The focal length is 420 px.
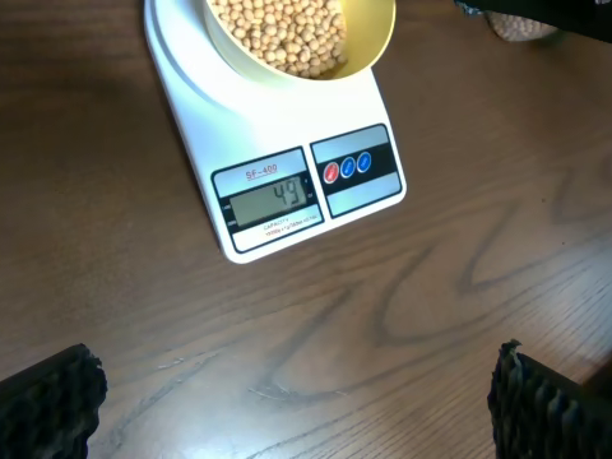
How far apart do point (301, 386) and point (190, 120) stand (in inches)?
7.71

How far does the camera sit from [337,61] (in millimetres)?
269

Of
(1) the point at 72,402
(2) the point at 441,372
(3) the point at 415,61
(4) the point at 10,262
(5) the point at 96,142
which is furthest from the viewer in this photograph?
(3) the point at 415,61

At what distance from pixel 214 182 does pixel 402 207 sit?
0.160 metres

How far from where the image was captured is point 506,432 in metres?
0.094

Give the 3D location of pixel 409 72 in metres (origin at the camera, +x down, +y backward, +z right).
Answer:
(-0.138, -0.363, 0.091)

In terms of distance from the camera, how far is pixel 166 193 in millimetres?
270

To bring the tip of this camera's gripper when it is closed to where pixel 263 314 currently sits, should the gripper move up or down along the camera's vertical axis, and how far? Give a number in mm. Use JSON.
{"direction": "down", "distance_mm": 25}

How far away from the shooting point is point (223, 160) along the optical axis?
265 mm

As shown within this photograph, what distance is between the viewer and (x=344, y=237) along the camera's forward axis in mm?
320

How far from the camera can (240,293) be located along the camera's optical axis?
0.283 metres

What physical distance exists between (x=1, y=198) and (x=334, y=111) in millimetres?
217

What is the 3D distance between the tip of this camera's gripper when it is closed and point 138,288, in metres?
0.192

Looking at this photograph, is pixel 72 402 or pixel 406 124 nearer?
pixel 72 402

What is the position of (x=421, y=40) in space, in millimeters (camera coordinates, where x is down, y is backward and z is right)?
(-171, -373, 104)

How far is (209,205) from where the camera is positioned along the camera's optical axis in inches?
10.28

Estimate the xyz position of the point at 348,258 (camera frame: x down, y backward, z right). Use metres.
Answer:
(0.022, -0.319, 0.033)

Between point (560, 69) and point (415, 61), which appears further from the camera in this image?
point (560, 69)

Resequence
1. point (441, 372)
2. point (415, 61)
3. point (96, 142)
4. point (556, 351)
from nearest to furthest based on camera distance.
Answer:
1. point (96, 142)
2. point (441, 372)
3. point (415, 61)
4. point (556, 351)

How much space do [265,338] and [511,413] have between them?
211mm

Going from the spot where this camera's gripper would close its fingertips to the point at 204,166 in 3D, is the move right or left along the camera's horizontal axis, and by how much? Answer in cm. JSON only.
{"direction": "left", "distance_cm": 6.2}

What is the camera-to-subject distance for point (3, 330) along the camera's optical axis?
0.745 feet

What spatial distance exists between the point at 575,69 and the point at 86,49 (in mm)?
487

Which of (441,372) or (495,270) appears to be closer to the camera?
(441,372)

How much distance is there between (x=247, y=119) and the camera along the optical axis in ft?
0.897

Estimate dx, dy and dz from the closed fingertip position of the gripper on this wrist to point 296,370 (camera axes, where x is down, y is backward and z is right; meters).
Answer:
(0.066, -0.197, -0.005)

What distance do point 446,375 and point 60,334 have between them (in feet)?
0.939
